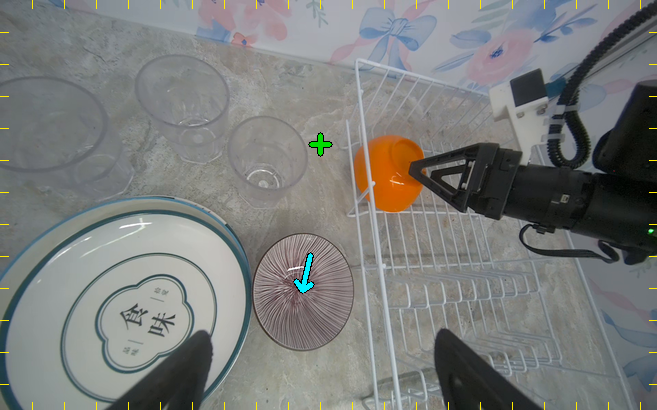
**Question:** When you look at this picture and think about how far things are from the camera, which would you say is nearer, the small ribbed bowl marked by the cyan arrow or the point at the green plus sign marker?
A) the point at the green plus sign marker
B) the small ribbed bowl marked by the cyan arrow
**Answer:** B

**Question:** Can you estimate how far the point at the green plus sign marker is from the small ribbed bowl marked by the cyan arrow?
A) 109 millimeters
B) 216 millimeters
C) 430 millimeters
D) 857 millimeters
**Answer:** B

